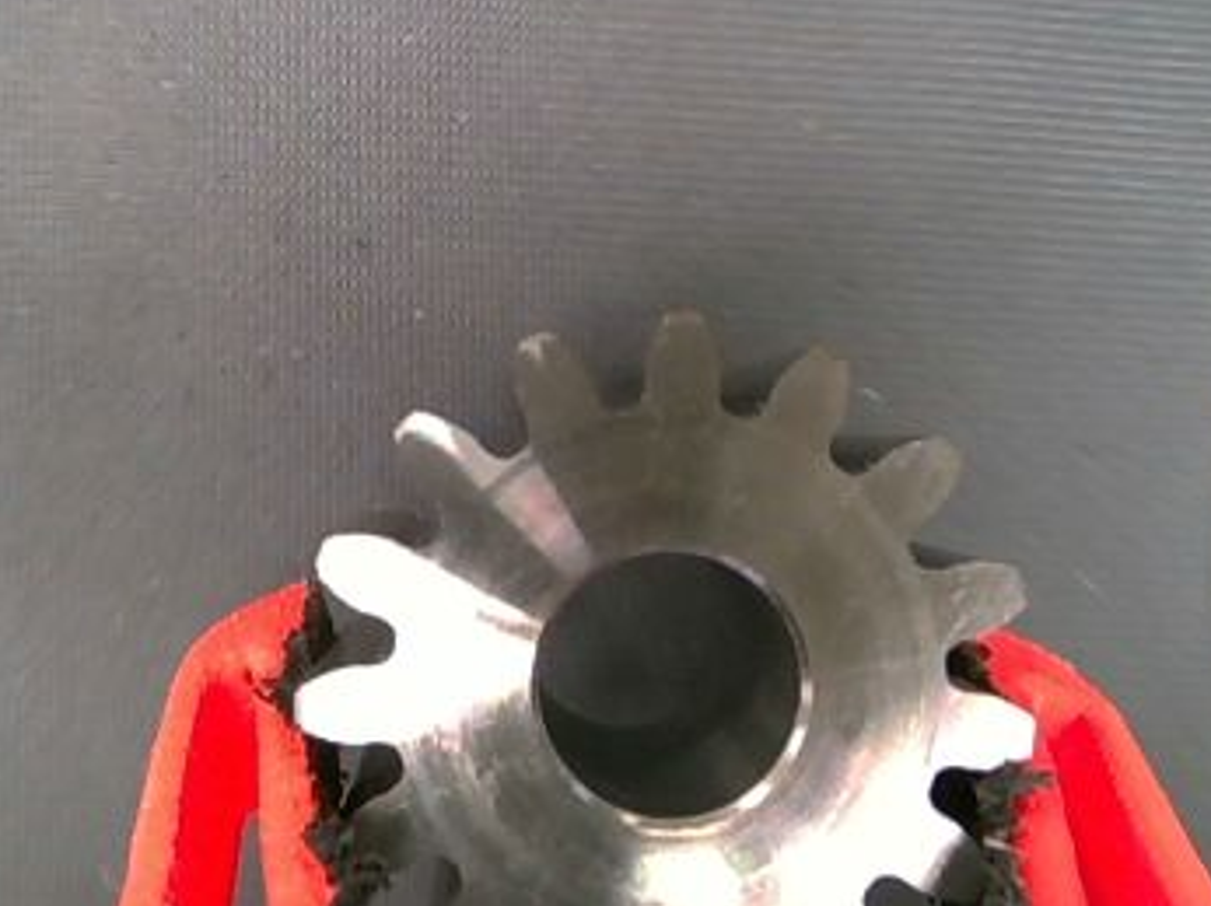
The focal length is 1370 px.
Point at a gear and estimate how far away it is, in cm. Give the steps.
Pixel: (649, 872)
Edge pixels: (427, 544), (950, 855)
Apparent size = √((950 - 427)² + (855 - 544)²) = 608 px
Actual size ≈ 3.5 cm
Distance from the camera = focal length · actual size / apparent size = 1370 · 3.5 / 608 = 7.9 cm
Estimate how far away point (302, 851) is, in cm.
7.3
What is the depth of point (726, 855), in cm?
7.7
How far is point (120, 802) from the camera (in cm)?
11.3
